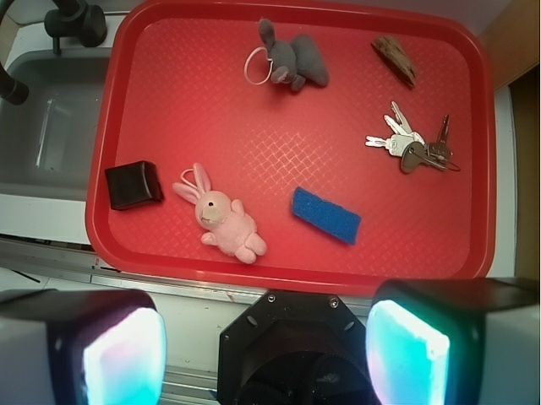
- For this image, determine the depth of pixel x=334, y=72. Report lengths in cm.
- About 29.6 cm from the camera.
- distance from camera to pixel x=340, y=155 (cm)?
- The depth is 29.0 cm.
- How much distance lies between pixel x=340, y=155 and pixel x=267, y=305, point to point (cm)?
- 17.0 cm or so.
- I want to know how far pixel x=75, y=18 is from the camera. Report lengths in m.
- 0.296 m or so.
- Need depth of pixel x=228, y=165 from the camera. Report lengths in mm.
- Looks like 293 mm.
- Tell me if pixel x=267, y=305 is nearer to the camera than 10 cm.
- No
